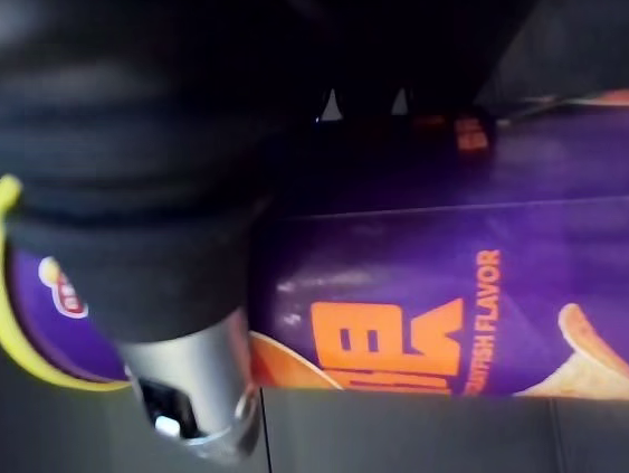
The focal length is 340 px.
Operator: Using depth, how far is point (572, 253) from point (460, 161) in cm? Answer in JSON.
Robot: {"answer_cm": 2.6}
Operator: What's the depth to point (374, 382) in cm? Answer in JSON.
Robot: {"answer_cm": 7.8}
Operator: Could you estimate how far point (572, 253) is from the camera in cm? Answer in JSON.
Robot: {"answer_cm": 6.4}
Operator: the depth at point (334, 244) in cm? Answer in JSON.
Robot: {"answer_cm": 7.0}
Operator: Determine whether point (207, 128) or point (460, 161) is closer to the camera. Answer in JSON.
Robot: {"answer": "point (207, 128)"}
